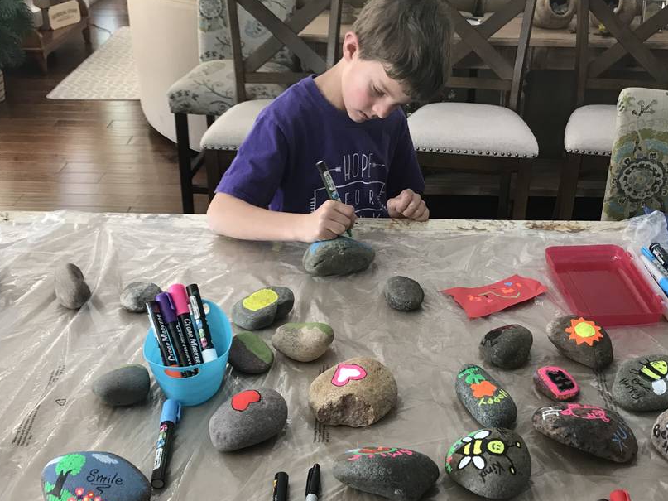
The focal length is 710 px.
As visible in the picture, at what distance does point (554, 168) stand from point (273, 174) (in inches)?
76.6

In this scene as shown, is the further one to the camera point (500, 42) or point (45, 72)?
point (45, 72)

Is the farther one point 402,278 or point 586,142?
point 586,142

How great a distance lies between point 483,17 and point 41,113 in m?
2.43

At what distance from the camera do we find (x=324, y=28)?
270 cm

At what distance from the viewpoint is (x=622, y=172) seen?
145 centimetres

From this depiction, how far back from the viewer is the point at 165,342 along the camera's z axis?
85 centimetres

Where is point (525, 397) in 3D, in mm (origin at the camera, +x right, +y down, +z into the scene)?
(241, 185, 884)

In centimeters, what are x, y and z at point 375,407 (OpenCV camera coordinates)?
(5, 18, 84)

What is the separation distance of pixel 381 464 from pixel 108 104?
368 cm

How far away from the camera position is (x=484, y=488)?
720 mm

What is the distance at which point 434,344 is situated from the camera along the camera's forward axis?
972mm

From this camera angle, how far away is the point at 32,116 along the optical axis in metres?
3.88

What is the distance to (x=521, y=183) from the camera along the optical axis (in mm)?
2400

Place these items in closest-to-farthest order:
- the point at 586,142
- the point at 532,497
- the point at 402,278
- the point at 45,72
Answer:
the point at 532,497 → the point at 402,278 → the point at 586,142 → the point at 45,72

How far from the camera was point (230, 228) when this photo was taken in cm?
121

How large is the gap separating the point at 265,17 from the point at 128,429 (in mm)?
1874

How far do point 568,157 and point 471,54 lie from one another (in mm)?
548

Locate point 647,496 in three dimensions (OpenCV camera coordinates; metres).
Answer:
(0.34, 0.26, 0.74)

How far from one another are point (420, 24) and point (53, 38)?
412cm

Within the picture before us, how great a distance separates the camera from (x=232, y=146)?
2346 mm

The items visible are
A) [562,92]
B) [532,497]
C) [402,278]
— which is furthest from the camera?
[562,92]

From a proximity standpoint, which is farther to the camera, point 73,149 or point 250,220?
point 73,149
